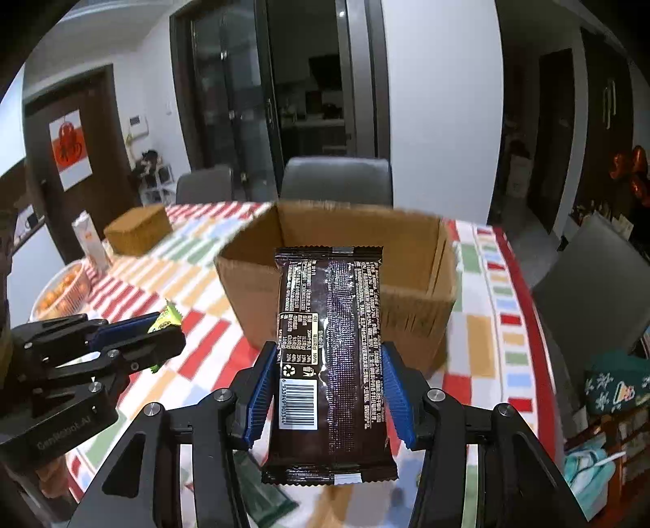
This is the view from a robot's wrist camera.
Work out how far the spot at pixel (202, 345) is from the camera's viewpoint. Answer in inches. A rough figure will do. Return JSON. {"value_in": 13}
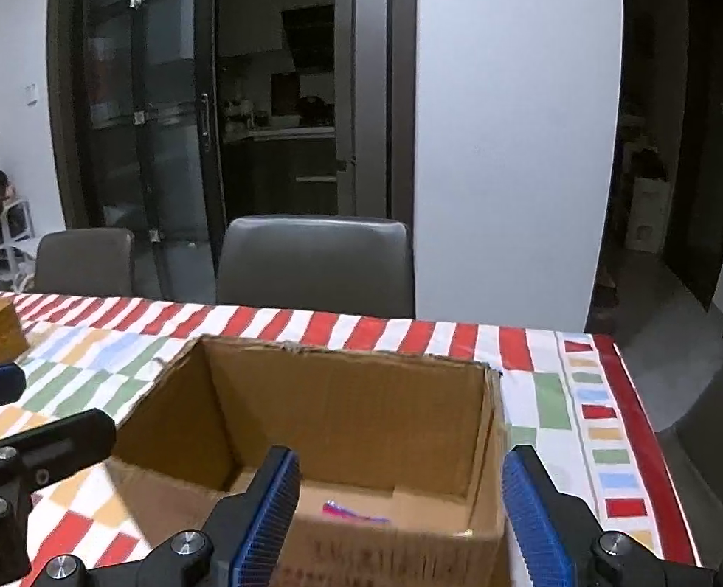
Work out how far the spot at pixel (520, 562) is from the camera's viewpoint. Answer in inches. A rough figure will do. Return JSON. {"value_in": 12}
